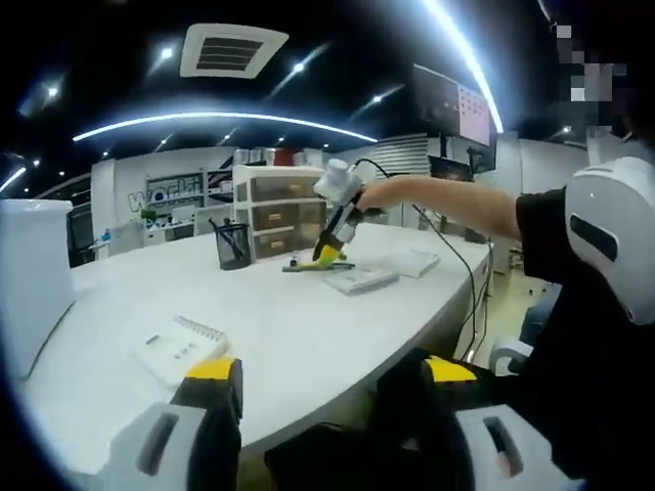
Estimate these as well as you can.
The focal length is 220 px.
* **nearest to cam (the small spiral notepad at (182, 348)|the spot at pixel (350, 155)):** the small spiral notepad at (182, 348)
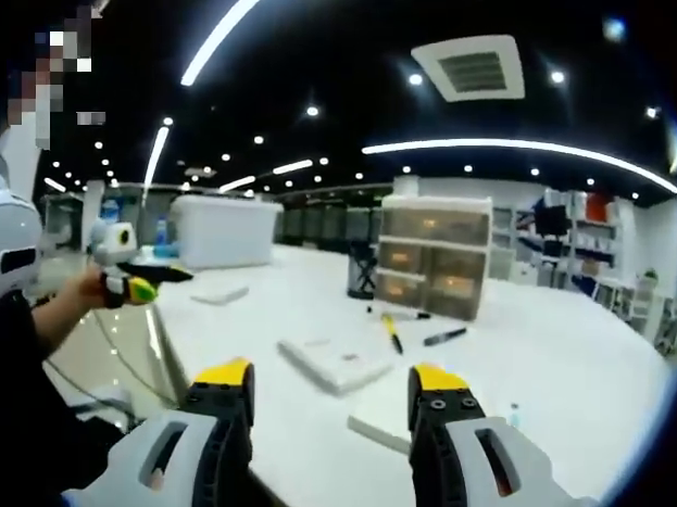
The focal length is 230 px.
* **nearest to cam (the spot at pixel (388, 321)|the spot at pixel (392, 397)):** the spot at pixel (392, 397)
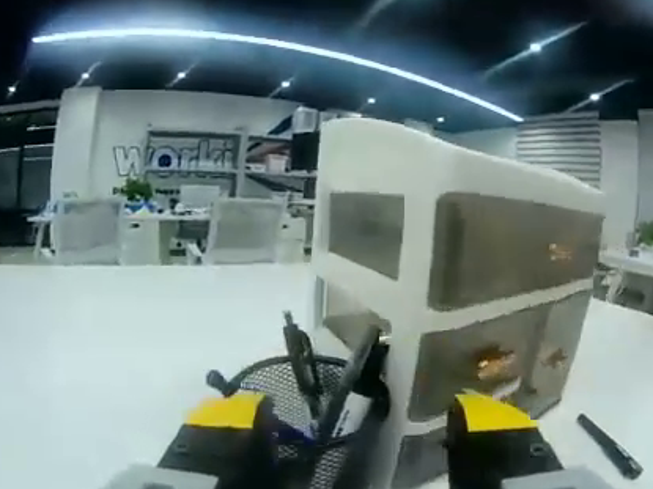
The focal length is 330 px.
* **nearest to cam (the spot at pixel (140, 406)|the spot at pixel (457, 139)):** the spot at pixel (140, 406)
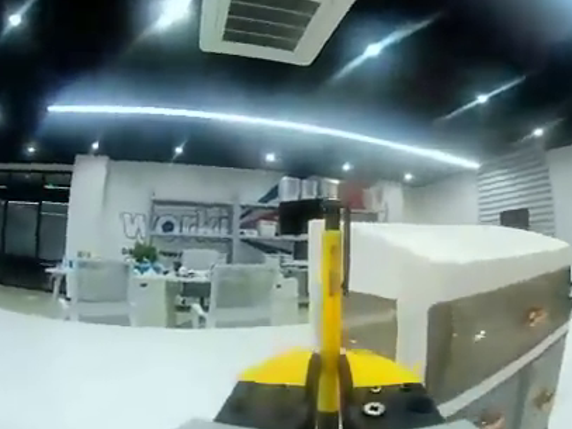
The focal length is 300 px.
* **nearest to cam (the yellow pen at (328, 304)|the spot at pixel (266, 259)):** the yellow pen at (328, 304)
